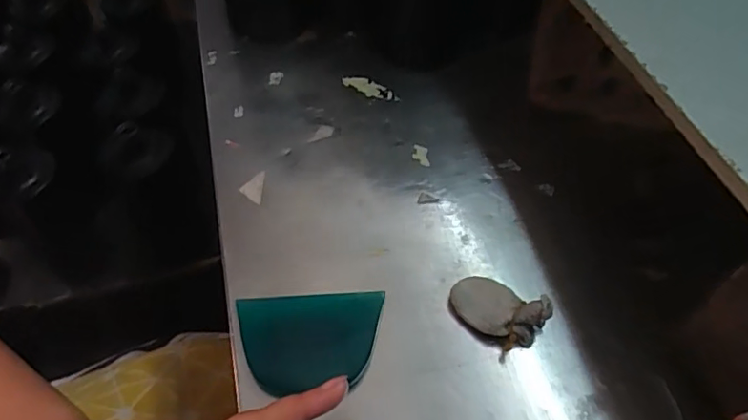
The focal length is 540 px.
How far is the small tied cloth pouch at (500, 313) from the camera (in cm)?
31.3
